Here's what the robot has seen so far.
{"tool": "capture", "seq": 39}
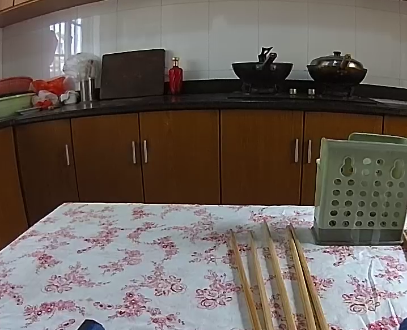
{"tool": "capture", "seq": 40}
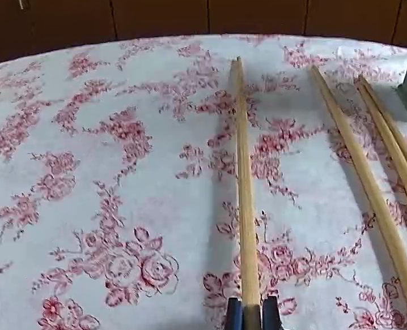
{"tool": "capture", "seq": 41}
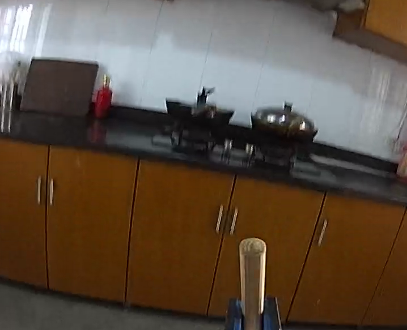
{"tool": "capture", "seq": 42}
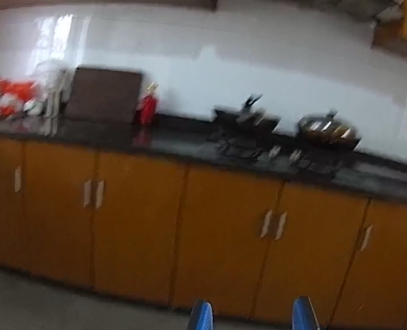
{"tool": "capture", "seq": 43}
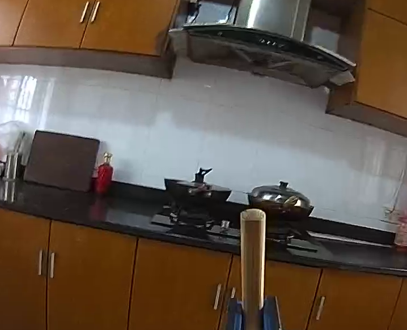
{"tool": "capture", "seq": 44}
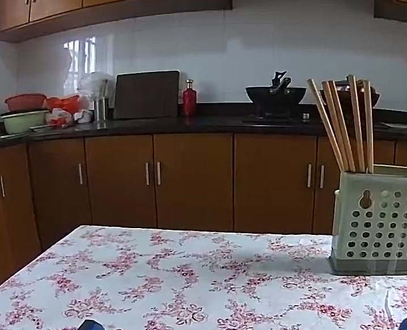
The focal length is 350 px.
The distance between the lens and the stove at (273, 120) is 1.654 m.
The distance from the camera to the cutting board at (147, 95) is 2.118 m.
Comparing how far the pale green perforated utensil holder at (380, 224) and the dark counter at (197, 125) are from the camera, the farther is the dark counter.
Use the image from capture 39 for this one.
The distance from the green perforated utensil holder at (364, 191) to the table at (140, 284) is 0.293 m.
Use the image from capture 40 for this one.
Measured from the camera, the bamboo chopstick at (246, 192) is 0.165 m away.
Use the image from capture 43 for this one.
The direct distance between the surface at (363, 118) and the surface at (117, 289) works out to 1.497 m.
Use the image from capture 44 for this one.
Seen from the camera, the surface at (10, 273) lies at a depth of 1.578 m.
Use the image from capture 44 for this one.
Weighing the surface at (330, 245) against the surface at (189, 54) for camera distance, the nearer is the surface at (330, 245).
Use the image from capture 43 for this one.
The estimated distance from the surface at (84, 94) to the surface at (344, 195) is 1.590 m.
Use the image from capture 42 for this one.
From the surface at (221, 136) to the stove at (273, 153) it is 0.272 m.
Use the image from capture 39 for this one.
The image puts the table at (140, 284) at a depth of 0.358 m.
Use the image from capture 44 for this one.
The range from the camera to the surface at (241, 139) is 1.557 m.
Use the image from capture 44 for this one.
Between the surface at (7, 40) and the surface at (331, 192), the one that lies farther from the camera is the surface at (7, 40).
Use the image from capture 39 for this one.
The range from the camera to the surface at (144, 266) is 0.394 m.
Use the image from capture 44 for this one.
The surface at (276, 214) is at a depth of 1.585 m.
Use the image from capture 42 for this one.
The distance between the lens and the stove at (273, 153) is 1.509 m.
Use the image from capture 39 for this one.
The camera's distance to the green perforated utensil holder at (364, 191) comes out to 0.407 m.
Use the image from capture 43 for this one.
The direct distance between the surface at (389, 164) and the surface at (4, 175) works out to 2.259 m.
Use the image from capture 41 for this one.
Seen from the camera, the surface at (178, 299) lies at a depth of 1.449 m.
